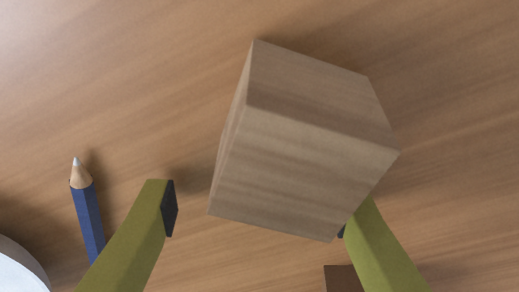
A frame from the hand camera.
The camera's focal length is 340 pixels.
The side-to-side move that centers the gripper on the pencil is 3 inches to the left.
